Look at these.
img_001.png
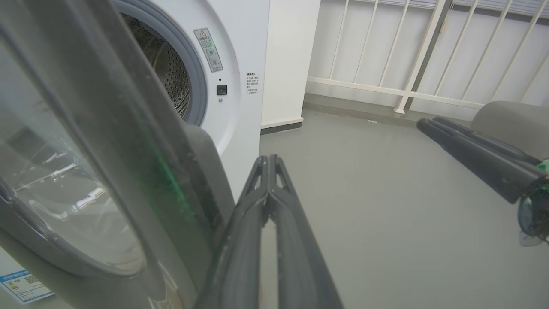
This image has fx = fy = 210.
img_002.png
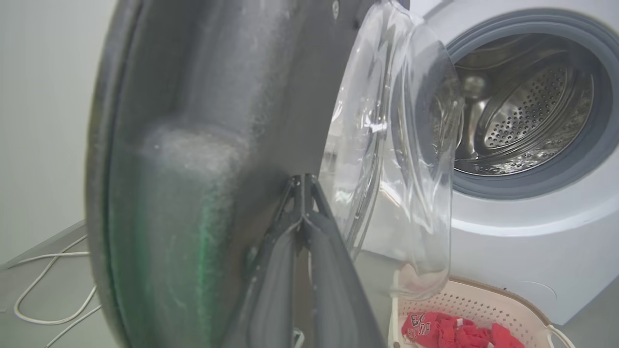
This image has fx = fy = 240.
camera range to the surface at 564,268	0.48 m
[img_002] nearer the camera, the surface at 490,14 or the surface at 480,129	the surface at 490,14
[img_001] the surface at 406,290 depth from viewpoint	0.60 m
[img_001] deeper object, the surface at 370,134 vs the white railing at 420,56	the white railing at 420,56
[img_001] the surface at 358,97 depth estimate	2.00 m
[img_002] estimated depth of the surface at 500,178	0.50 m
